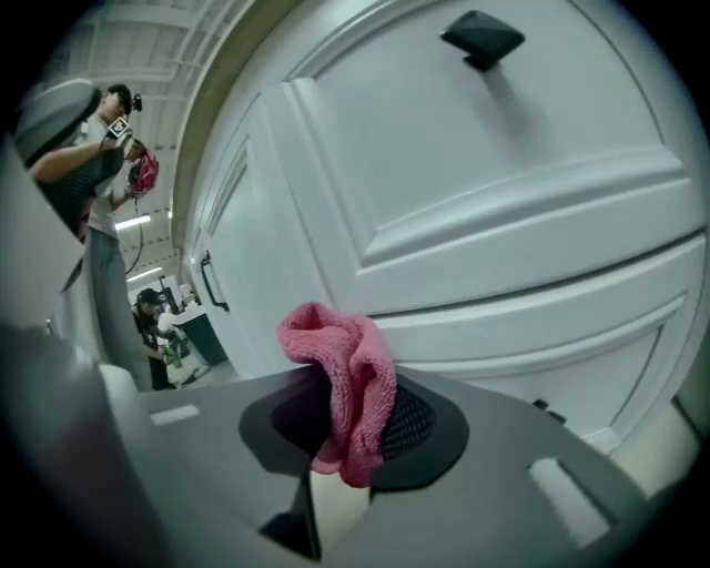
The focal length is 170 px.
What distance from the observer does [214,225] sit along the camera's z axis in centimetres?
21.6

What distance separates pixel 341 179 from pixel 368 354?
9.8cm

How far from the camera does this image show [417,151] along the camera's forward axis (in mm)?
67

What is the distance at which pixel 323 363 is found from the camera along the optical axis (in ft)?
0.240

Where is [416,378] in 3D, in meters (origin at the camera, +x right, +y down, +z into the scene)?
(0.029, 0.047, 0.071)

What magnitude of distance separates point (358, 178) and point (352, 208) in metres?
0.018

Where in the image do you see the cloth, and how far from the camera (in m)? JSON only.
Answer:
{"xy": [348, 382], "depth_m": 0.071}

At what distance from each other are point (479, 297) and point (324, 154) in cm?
12.0

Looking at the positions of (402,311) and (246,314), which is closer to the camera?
(402,311)

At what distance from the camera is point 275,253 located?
0.145 meters

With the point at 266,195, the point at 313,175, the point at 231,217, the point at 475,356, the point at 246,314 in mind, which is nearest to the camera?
the point at 475,356

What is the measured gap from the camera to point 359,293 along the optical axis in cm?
10.8

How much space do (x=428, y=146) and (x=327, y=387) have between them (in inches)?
5.03

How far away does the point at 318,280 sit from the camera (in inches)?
4.98

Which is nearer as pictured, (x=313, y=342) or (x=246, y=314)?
(x=313, y=342)

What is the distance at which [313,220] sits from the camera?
110mm

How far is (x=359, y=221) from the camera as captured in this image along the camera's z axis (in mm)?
94

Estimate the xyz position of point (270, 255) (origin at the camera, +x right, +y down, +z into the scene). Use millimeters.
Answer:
(-84, -26, 151)
